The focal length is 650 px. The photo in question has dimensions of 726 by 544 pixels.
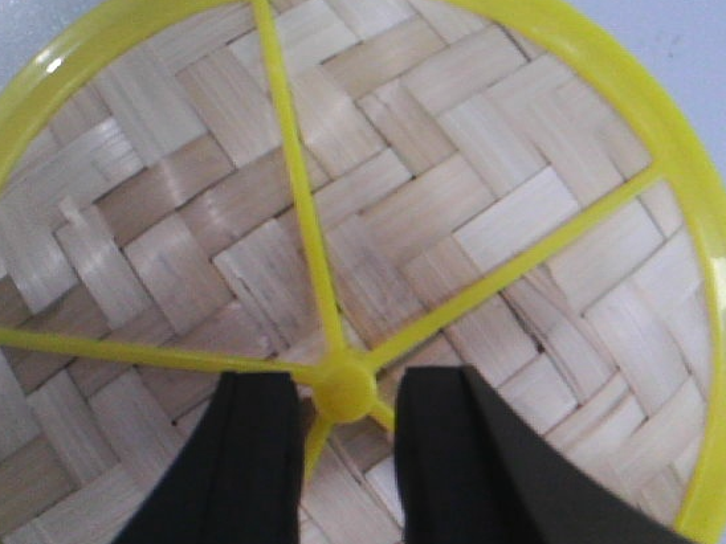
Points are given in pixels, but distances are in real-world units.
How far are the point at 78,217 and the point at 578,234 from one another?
120 millimetres

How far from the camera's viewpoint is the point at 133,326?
150 mm

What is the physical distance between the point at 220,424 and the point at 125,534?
0.024 m

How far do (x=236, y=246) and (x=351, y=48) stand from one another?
0.057 m

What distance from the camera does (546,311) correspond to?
15.6 cm

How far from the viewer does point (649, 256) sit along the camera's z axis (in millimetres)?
167

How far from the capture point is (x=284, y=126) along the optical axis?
0.152 m

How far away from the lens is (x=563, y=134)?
16.3 centimetres

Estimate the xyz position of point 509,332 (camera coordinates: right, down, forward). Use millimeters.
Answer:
(34, 14, 154)

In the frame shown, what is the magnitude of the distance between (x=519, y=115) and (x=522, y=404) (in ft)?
0.228

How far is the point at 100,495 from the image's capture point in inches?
6.03

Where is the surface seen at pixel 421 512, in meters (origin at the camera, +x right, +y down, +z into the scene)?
(0.008, 0.031, 0.088)

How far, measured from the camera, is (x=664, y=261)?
0.552ft

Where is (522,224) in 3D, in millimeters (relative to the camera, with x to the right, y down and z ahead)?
(38, -11, 156)

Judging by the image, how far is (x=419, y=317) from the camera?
0.489 ft

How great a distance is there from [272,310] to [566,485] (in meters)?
0.081

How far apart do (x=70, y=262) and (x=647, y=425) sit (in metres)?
0.146

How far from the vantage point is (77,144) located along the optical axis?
0.156 metres
